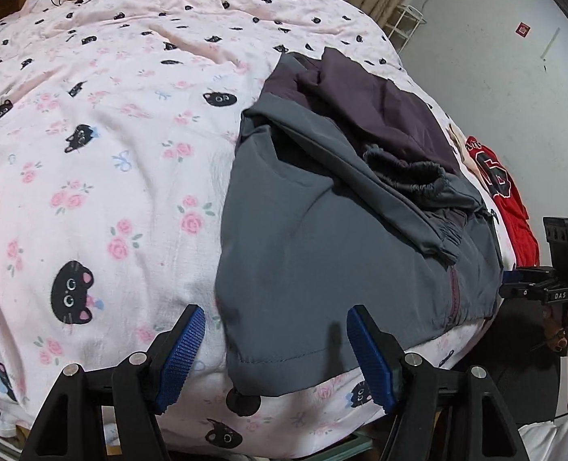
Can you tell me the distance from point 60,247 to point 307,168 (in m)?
0.16

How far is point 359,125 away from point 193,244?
16.2 cm

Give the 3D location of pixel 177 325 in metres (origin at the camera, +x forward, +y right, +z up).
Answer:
(0.086, -0.042, -0.037)

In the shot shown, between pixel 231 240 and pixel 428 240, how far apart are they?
147 millimetres

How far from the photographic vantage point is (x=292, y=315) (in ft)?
0.38

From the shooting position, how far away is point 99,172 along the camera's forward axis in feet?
0.38

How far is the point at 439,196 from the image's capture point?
183 millimetres

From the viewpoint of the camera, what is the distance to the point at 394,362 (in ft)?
0.22

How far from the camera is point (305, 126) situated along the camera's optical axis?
0.15 m

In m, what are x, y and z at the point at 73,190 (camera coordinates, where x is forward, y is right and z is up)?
(0.105, -0.122, 0.026)

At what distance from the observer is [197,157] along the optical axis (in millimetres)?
141

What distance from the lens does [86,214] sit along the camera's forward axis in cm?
10.2

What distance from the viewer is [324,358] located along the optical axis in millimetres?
112

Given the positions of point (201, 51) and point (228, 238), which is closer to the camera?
point (228, 238)

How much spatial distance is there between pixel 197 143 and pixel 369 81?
0.726 ft

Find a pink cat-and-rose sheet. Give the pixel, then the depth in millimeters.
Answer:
[90,142], 125 millimeters

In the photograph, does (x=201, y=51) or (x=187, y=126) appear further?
(x=201, y=51)

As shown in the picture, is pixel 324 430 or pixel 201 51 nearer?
pixel 324 430
